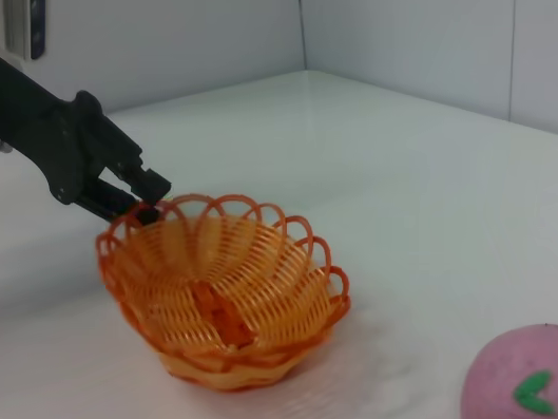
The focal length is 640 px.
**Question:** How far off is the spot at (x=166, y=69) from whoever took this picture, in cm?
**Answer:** About 93.5 cm

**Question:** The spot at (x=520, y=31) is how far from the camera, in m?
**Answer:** About 0.641 m

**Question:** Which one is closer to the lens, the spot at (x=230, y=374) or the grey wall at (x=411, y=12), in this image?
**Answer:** The spot at (x=230, y=374)

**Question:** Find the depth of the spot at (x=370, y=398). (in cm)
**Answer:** About 31.7 cm

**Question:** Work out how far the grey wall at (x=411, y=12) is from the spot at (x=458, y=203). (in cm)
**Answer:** About 35.8 cm

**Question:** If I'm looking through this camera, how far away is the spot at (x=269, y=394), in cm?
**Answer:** About 32.8 cm

